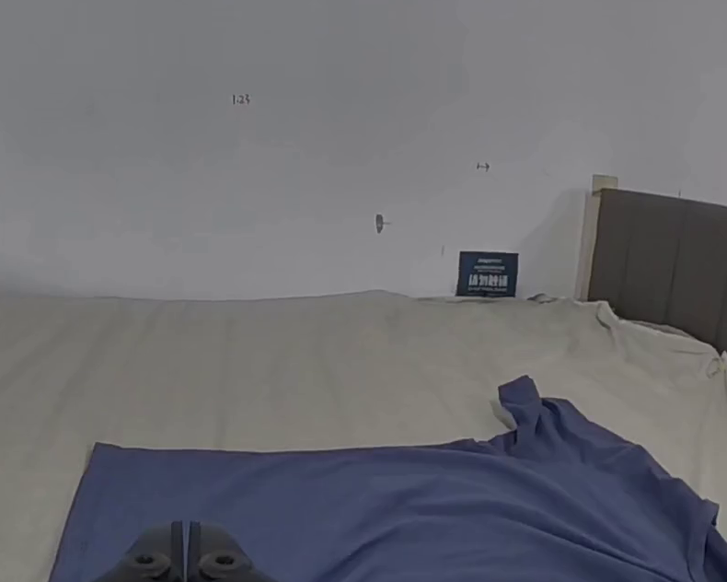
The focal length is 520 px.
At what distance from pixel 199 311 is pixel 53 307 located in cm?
31.2

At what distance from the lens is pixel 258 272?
1235 mm

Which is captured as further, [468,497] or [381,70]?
[381,70]

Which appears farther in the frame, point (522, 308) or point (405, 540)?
point (522, 308)

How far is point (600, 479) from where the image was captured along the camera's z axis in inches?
21.11

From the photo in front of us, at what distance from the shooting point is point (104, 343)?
77.4cm

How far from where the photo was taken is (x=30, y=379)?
0.600 meters

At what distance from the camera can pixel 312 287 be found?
1.278m

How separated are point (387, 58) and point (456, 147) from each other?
0.902ft

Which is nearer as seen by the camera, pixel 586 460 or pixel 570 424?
pixel 586 460

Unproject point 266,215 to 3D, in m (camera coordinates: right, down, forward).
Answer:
(-0.224, -0.180, 1.212)

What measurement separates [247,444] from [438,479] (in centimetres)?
20.7

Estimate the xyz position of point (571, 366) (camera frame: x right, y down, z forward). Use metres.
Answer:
(0.365, 0.124, 0.874)

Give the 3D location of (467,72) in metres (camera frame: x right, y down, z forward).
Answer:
(0.291, -0.538, 1.260)

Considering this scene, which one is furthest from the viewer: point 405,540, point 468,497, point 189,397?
point 189,397

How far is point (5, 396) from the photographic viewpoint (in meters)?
0.537

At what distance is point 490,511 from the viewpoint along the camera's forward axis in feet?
1.546

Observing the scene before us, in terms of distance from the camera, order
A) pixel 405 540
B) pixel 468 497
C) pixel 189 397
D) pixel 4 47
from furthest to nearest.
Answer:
pixel 4 47, pixel 189 397, pixel 468 497, pixel 405 540

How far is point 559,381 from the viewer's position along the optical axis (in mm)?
815

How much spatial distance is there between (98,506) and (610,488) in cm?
52.2

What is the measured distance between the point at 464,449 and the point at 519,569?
0.185 metres

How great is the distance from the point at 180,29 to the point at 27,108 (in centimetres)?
41.6

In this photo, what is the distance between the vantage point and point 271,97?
115.3 cm
